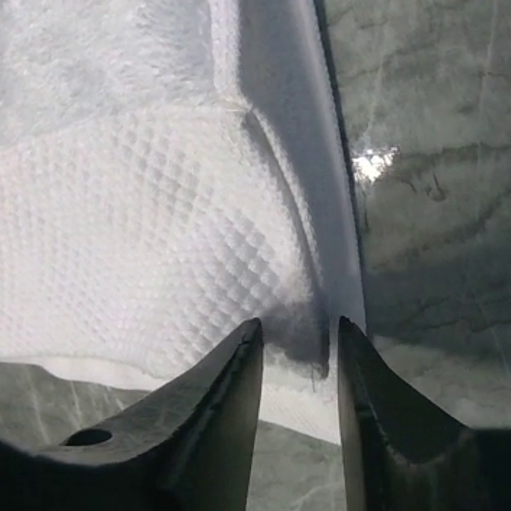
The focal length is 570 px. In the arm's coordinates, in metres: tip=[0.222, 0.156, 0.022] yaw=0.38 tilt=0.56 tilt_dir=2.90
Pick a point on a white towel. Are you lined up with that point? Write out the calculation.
White towel: pixel (97, 165)
Going straight down, the gripper lands at: (298, 334)
Gap right in the picture ≈ -0.058 m
Gap up in the picture ≈ 0.037 m
Picture right, in the arm's axes = (cos(yaw), sin(yaw)) = (cos(0.38), sin(0.38)) = (0.929, 0.371)
Picture up, in the arm's axes = (-sin(yaw), cos(yaw)) = (-0.371, 0.929)
Move = gap right × picture right + gap up × picture up = -0.058 × (0.929, 0.371) + 0.037 × (-0.371, 0.929) = (-0.068, 0.013) m
New position = tip + move = (0.222, 0.156) + (-0.068, 0.013) = (0.154, 0.169) m
Length of the move = √((-0.068)² + 0.013²) = 0.069 m
Lined up (within 0.02 m)? 0.069 ≥ 0.02, so no
